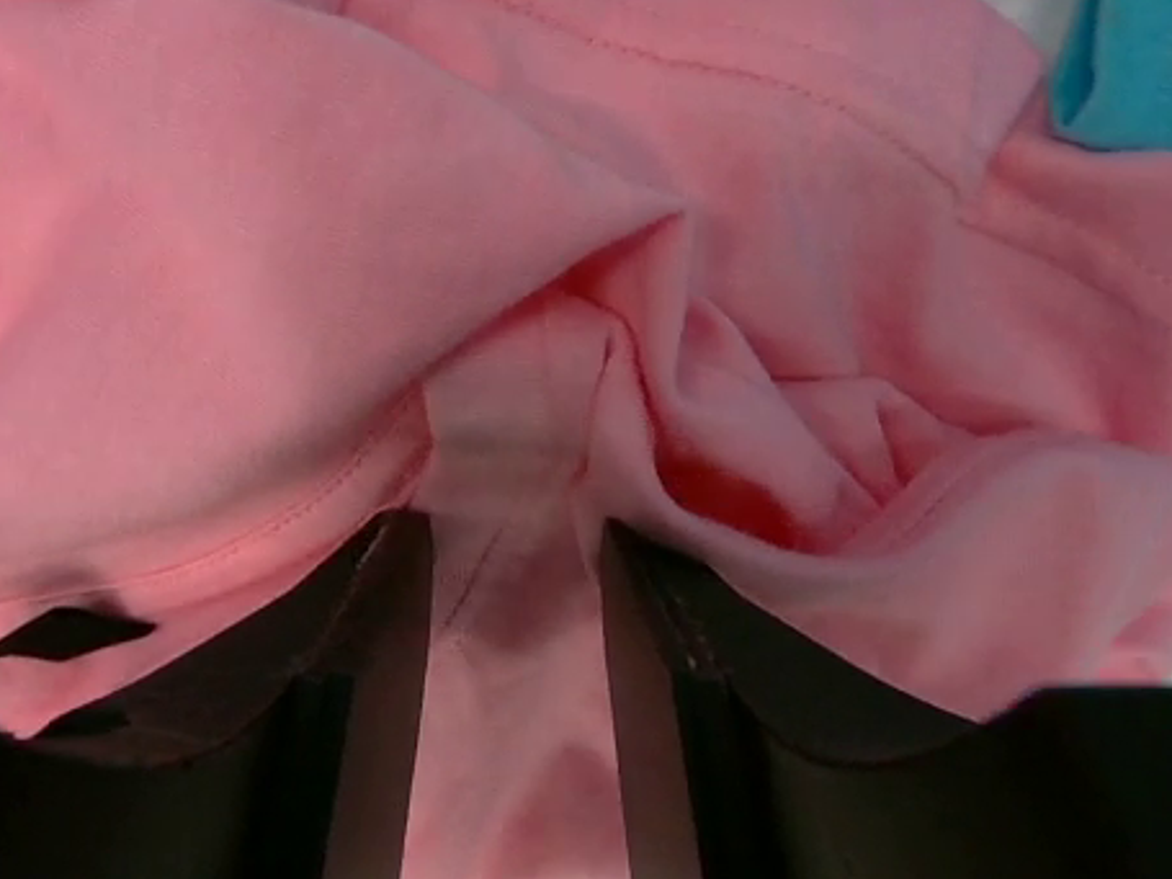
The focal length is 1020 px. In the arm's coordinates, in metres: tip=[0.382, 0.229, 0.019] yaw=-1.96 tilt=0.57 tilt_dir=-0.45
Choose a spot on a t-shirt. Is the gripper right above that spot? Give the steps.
T-shirt: pixel (189, 246)
Spot straight below the gripper: (514, 537)
Gap right in the image ≈ -0.036 m
Gap up in the image ≈ 0.047 m
Image right, in the arm's axes = (cos(yaw), sin(yaw)) = (cos(-1.96), sin(-1.96)) = (-0.379, -0.925)
Image up, in the arm's axes = (-sin(yaw), cos(yaw)) = (0.925, -0.379)
Move = gap right × image right + gap up × image up = -0.036 × (-0.379, -0.925) + 0.047 × (0.925, -0.379) = (0.057, 0.015) m
Target = tip + move = (0.382, 0.229) + (0.057, 0.015) = (0.439, 0.244) m
Length of the move = √(0.057² + 0.015²) = 0.059 m
Lined up (within 0.02 m)? 0.059 ≥ 0.02, so no
